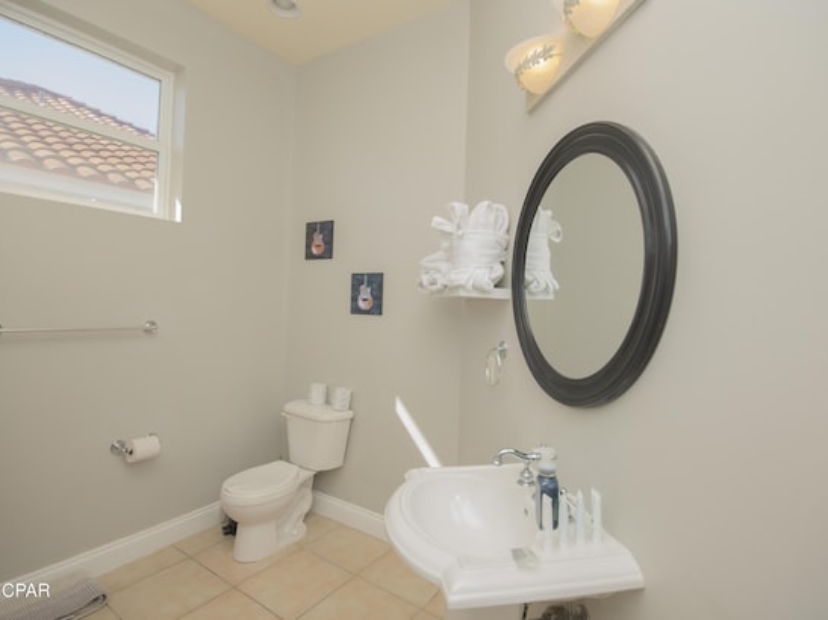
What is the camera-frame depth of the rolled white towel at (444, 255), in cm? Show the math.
Edge pixels: (453, 202), (430, 292)
Physical span across the view ≈ 37.3 cm
Span in the image = √((453 − 430)² + (292 − 202)²) = 93 px
Focal length ≈ 400 px
Depth = focal length × physical span ÷ span in the image = 400 × 37.3 ÷ 93 = 160.4 cm
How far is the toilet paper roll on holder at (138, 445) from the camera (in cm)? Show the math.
Edge pixels: (111, 452), (160, 444)
Physical span across the view ≈ 24.2 cm
Span in the image = √((160 − 111)² + (452 − 444)²) = 50 px
Depth = focal length × physical span ÷ span in the image = 400 × 24.2 ÷ 50 = 193.6 cm
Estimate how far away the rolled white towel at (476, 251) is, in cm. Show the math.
Edge pixels: (484, 200), (477, 291)
Physical span across the view ≈ 33.8 cm
Span in the image = √((484 − 477)² + (291 − 200)²) = 91 px
Depth = focal length × physical span ÷ span in the image = 400 × 33.8 ÷ 91 = 148.6 cm
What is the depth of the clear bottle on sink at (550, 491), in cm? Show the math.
Edge pixels: (542, 447), (541, 529)
Physical span across the view ≈ 20.0 cm
Span in the image = √((542 − 541)² + (529 − 447)²) = 82 px
Depth = focal length × physical span ÷ span in the image = 400 × 20.0 ÷ 82 = 97.6 cm
